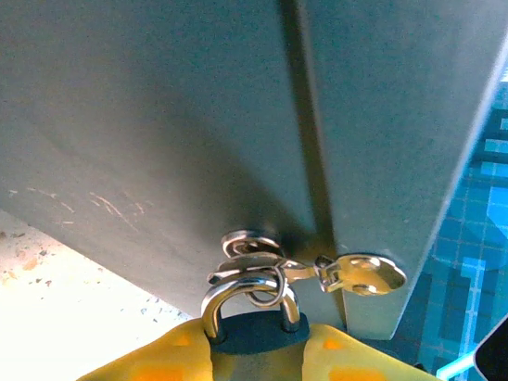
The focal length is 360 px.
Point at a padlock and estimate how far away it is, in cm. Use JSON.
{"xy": [257, 347], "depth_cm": 7.7}
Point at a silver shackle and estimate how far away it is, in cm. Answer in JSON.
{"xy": [250, 282], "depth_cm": 7.6}
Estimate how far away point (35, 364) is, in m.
0.11
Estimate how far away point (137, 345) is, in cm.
15.9
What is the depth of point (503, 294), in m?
0.58
